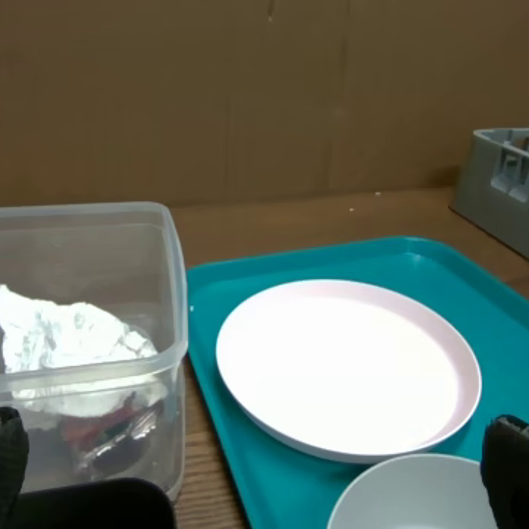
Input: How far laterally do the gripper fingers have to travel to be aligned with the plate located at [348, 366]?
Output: 69 mm to the right
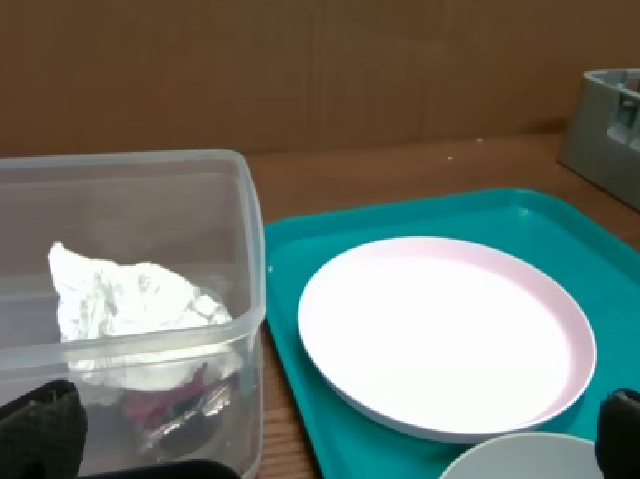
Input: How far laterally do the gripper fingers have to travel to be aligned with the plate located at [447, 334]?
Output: 69 mm to the right
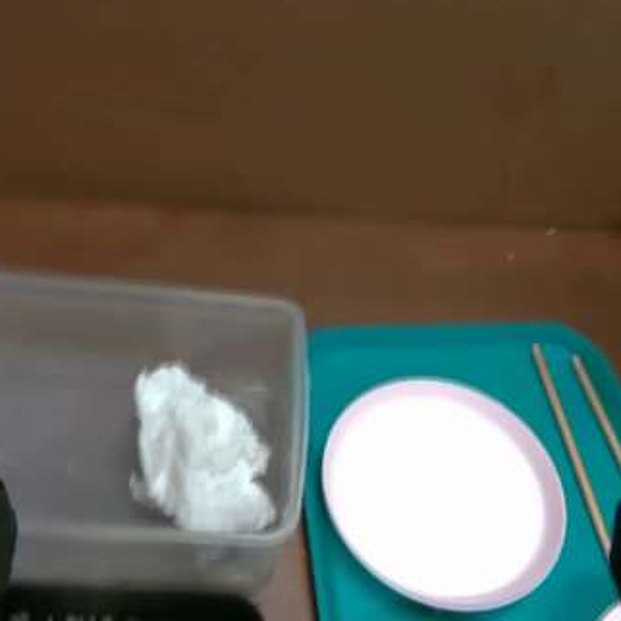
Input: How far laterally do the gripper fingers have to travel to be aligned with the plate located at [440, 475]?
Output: 98 mm to the right
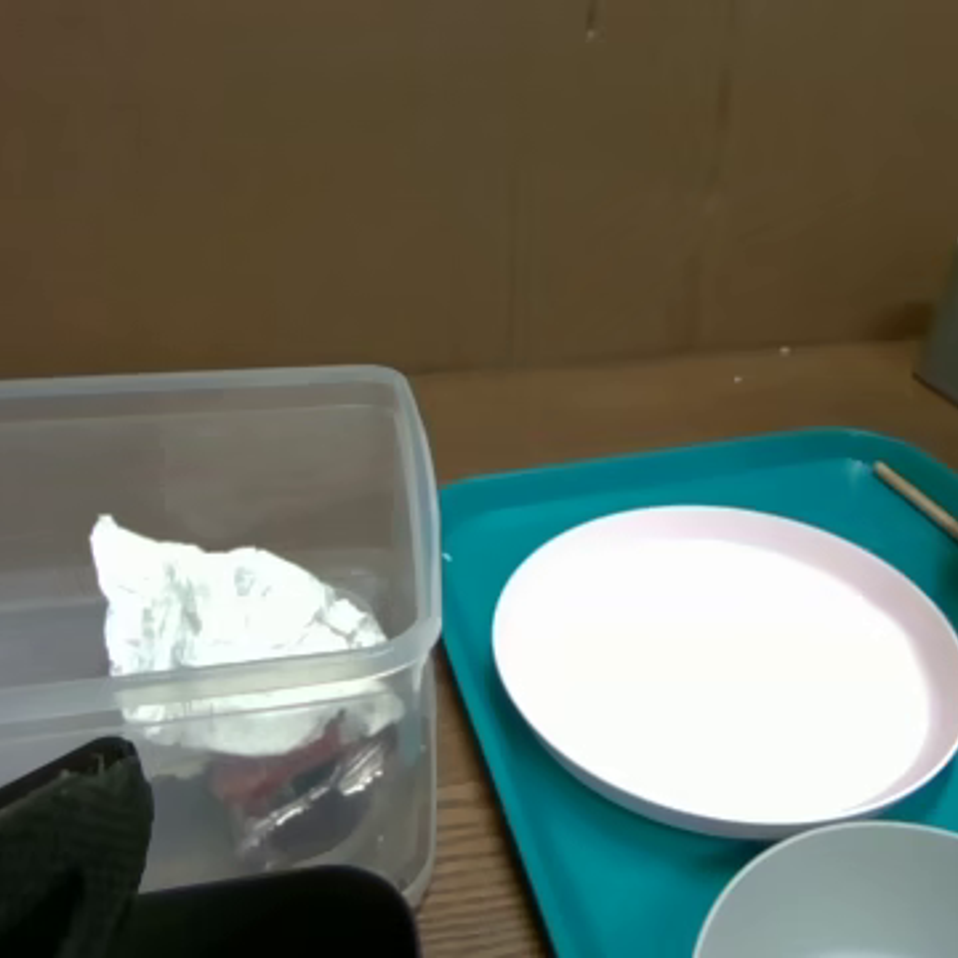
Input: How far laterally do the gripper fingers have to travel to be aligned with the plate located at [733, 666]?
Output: 68 mm to the right
